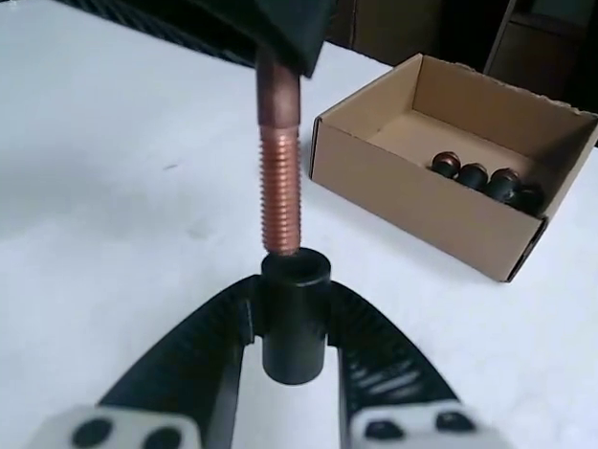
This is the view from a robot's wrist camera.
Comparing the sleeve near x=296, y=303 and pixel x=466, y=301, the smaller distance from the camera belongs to the sleeve near x=296, y=303.
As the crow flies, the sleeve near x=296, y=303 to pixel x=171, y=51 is 443 millimetres.
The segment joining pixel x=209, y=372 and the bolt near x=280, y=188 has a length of 46 millimetres.
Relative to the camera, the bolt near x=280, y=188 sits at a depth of 108 millimetres.
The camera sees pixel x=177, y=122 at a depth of 375 millimetres.
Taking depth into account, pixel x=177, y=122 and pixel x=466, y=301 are 272 millimetres apart.
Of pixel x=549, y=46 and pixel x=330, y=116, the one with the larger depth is pixel x=549, y=46.
